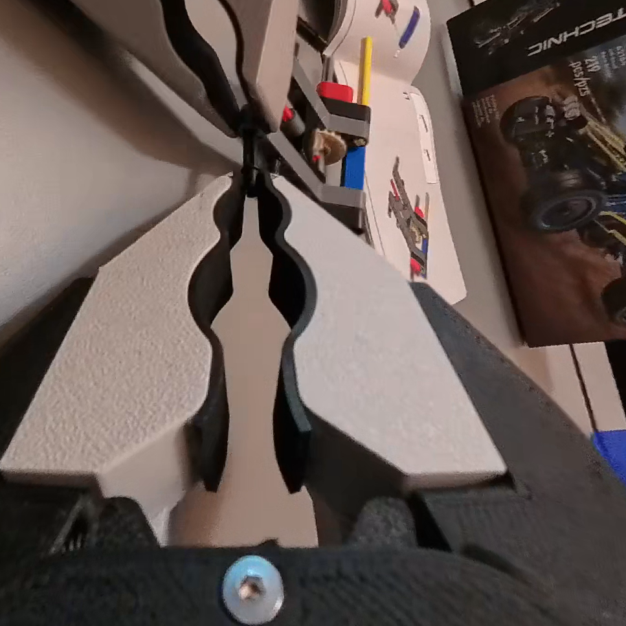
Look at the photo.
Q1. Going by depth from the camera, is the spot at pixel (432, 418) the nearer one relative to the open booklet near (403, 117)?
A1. yes

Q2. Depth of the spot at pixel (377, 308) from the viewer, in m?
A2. 0.091 meters

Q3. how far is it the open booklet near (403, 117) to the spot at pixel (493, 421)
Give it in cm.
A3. 24.7 centimeters

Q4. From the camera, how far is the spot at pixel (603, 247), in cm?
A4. 36.7 centimeters

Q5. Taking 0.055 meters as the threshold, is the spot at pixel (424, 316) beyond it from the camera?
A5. yes

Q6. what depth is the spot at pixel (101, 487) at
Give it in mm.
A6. 64 millimeters

